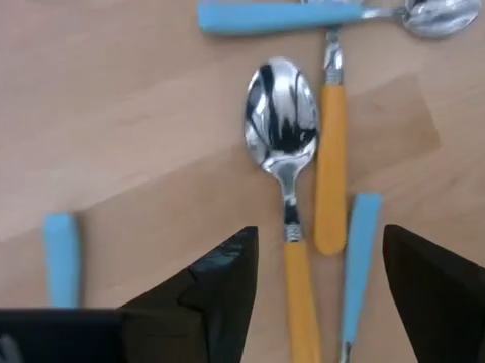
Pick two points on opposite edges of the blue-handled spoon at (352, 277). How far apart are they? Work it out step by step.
Physical size ≈ 1.4 cm
Endpoints: (343, 276), (367, 279)
Size in the image = sqrt((367 - 343)^2 + (279 - 276)^2) = 24 px
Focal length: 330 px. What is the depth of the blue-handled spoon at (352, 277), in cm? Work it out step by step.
Distance = focal length * physical size / size in the image = 330 * 1.4 / 24 = 19.2 cm
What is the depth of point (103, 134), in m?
0.176
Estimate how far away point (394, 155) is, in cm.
19.2
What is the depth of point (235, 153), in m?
0.183
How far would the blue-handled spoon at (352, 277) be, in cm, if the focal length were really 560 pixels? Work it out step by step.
Distance = focal length * physical size / size in the image = 560 * 1.4 / 24 = 32.7 cm
